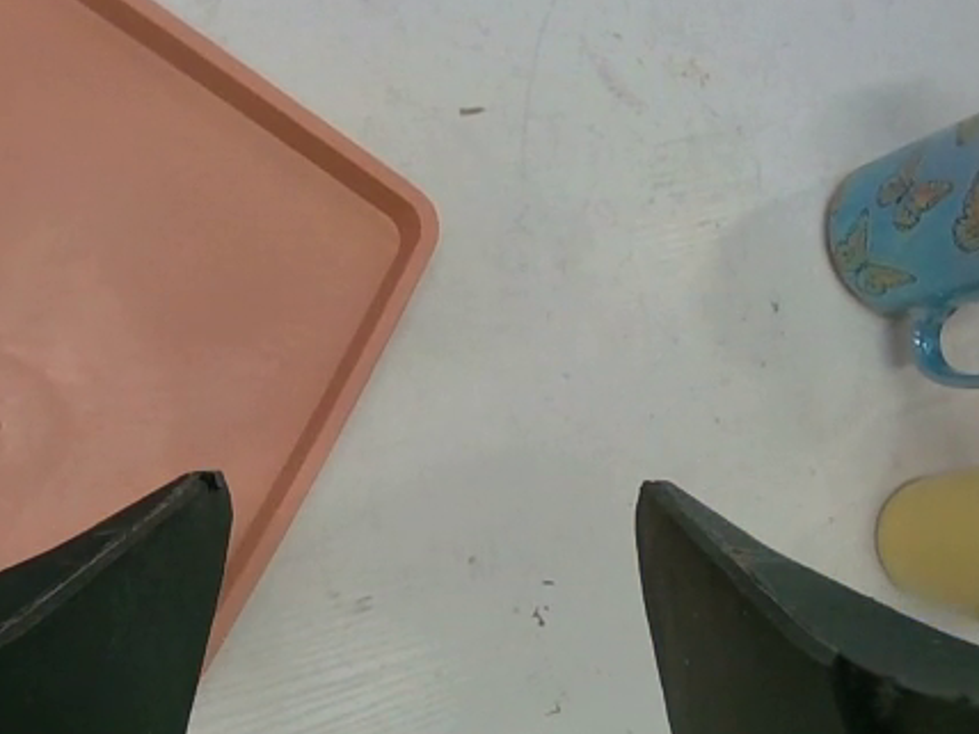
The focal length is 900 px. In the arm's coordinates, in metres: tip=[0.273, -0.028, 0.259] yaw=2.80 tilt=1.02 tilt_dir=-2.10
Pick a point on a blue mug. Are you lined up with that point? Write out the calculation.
Blue mug: at (927, 236)
Spot straight below the gripper: (288, 490)
Gap right in the picture: about 0.281 m
Gap up in the picture: about 0.118 m
Picture right, in the arm's axes = (cos(yaw), sin(yaw)) = (cos(2.80), sin(2.80)) = (-0.942, 0.335)
Picture up, in the arm's axes = (-sin(yaw), cos(yaw)) = (-0.335, -0.942)
Move = gap right * picture right + gap up * picture up = 0.281 * (-0.942, 0.335) + 0.118 * (-0.335, -0.942) = (-0.304, -0.017) m
Goal = tip + move = (0.273, -0.028) + (-0.304, -0.017) = (-0.031, -0.045) m
Distance to move = sqrt((-0.304)^2 + (-0.017)^2) = 0.304 m
Lined up (within 0.02 m)? 0.304 >= 0.02, so no
